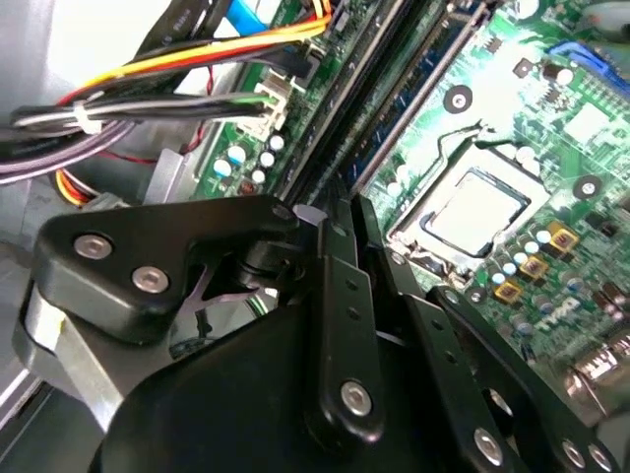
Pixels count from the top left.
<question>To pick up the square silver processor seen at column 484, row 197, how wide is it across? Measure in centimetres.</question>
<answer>Probably around 5 cm.</answer>
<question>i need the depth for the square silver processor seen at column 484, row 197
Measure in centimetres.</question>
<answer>Maybe 18 cm.</answer>
